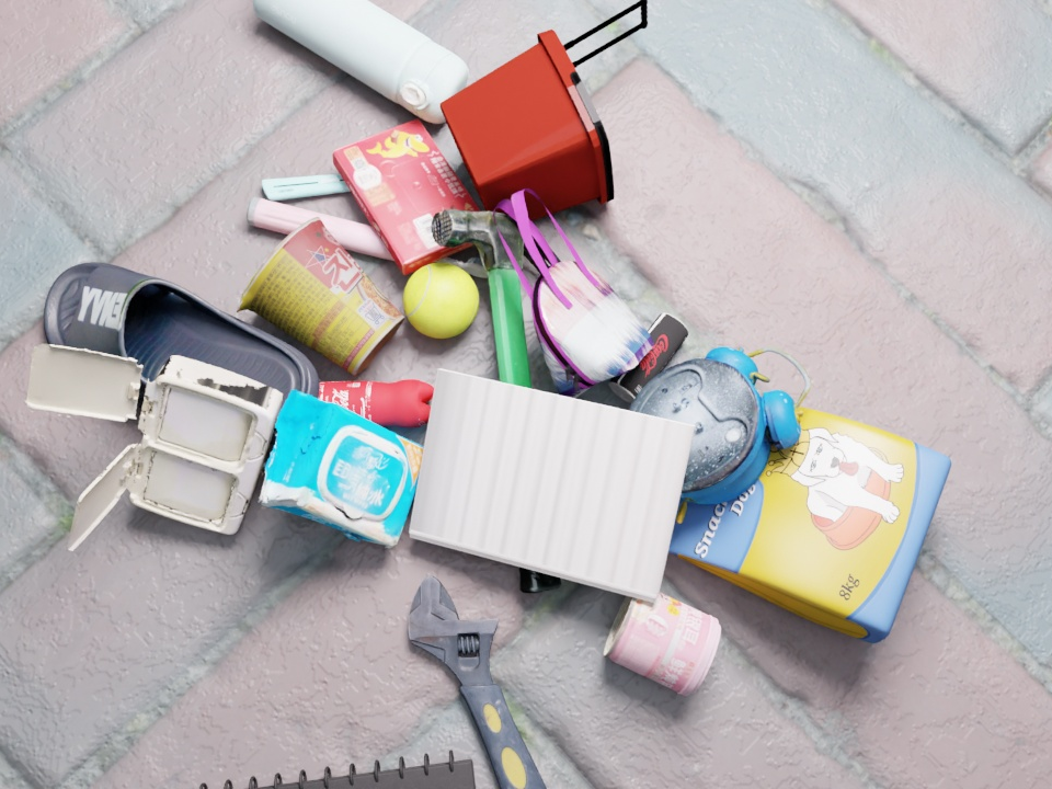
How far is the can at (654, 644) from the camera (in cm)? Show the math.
Opposite edges: (617, 617), (712, 663)
Actual size ≈ 8.5 cm
Size in the image = √((712 - 617)² + (663 - 617)²) = 106 px
Focal length ≈ 1010 px
Depth = focal length · actual size / size in the image = 1010 · 8.5 / 106 = 81.0 cm
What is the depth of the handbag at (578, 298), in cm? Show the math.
Opposite edges: (526, 189), (594, 385)
Actual size ≈ 17.2 cm
Size in the image = √((594 - 526)² + (385 - 189)²) = 207 px
Depth = focal length · actual size / size in the image = 1010 · 17.2 / 207 = 83.9 cm
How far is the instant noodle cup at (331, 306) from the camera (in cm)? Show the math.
Opposite edges: (270, 256), (380, 345)
Actual size ≈ 12.0 cm
Size in the image = √((380 - 270)² + (345 - 256)²) = 141 px
Depth = focal length · actual size / size in the image = 1010 · 12.0 / 141 = 86.0 cm
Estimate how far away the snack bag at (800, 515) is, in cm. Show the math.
Opposite edges: (679, 508), (904, 592)
Actual size ≈ 19.9 cm
Size in the image = √((904 - 679)² + (592 - 508)²) = 240 px
Depth = focal length · actual size / size in the image = 1010 · 19.9 / 240 = 83.7 cm
